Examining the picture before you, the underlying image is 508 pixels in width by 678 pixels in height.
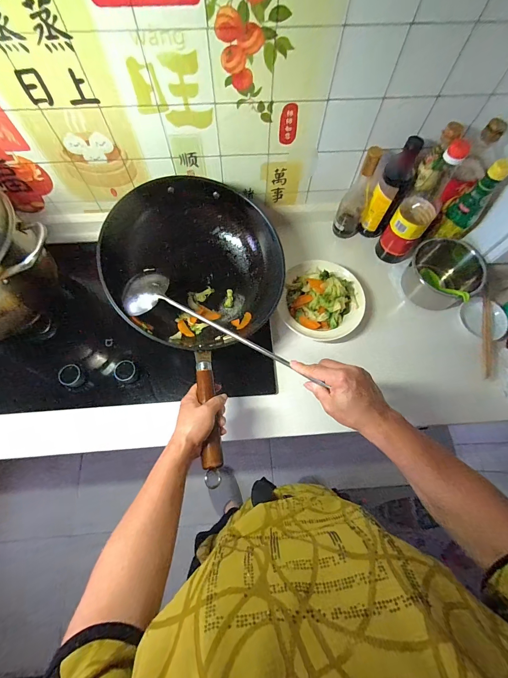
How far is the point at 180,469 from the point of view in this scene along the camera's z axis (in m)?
0.401

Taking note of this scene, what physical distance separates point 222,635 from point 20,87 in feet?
2.455

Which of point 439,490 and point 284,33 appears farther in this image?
point 284,33

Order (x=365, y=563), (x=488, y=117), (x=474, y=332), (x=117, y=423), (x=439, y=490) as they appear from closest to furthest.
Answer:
1. (x=365, y=563)
2. (x=439, y=490)
3. (x=488, y=117)
4. (x=474, y=332)
5. (x=117, y=423)

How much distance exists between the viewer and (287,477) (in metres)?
1.223

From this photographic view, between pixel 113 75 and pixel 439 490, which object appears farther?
pixel 113 75

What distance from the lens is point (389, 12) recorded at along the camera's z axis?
430 mm

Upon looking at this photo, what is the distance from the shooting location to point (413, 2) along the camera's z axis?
42.1 cm

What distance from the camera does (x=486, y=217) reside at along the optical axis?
65.1cm

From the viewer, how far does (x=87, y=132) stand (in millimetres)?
552

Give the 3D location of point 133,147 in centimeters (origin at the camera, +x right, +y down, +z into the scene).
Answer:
(-23.3, -37.0, 58.1)

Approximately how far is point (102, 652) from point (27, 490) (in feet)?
4.686

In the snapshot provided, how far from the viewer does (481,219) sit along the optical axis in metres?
0.655

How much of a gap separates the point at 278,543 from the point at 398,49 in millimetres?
702

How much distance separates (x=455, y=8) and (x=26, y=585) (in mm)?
2162

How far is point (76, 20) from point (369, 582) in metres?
0.736

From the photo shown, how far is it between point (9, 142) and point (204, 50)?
395 mm

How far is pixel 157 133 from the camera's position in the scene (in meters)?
0.560

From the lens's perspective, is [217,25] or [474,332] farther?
[474,332]

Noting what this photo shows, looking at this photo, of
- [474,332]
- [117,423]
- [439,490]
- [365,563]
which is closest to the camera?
[365,563]

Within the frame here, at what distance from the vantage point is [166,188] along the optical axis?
57.8cm

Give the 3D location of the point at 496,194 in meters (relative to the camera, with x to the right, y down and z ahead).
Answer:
(0.479, -0.286, 0.596)

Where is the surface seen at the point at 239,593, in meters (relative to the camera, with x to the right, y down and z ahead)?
(-0.012, 0.202, 0.240)
